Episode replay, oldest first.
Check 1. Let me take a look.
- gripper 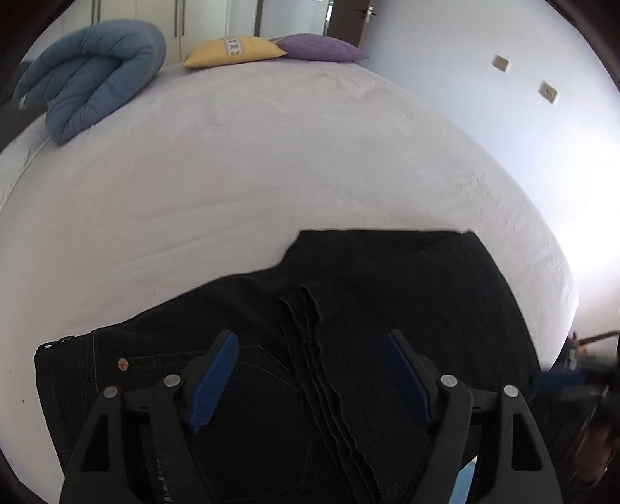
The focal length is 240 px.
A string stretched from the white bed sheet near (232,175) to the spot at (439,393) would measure 306mm.
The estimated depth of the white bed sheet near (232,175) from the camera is 283mm.
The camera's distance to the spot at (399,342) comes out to 93mm.
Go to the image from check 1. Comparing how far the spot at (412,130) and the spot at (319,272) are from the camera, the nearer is the spot at (319,272).
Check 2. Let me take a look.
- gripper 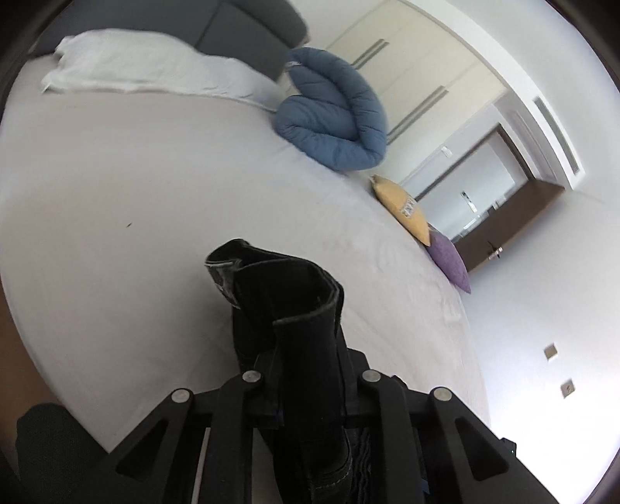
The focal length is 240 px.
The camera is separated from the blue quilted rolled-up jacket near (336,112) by 788mm.
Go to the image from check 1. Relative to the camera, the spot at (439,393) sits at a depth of 64mm.
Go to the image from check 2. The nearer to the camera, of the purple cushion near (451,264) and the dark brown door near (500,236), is the purple cushion.
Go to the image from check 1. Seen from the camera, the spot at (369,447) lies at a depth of 126mm.
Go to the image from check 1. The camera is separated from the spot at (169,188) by 262mm.
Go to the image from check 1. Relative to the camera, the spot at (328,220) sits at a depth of 257mm.
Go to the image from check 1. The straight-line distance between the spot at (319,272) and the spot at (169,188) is 228mm.
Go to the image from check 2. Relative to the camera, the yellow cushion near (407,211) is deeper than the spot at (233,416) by 1092mm.
